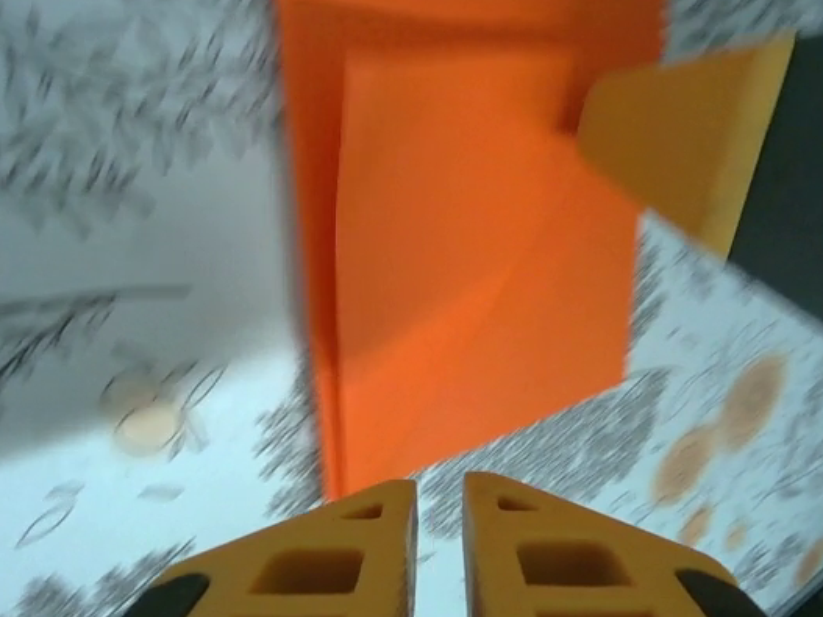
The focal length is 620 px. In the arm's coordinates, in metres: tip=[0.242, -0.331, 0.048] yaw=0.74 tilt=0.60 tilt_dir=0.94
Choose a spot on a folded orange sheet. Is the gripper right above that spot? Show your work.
Folded orange sheet: at (466, 214)
Going straight down, the gripper lands at: (331, 398)
Error right in the image ≈ 0.033 m
Error up in the image ≈ 0.033 m
Image right, in the arm's axes = (cos(yaw), sin(yaw)) = (cos(0.74), sin(0.74)) = (0.738, 0.674)
Image up, in the arm's axes = (-sin(yaw), cos(yaw)) = (-0.674, 0.738)
Move = error right * image right + error up * image up = 0.033 * (0.738, 0.674) + 0.033 * (-0.674, 0.738) = (0.002, 0.047) m
Goal = tip + move = (0.242, -0.331) + (0.002, 0.047) = (0.244, -0.284) m
Distance to move = sqrt(0.002^2 + 0.047^2) = 0.047 m
Lined up (within 0.02 m)? 0.047 >= 0.02, so no
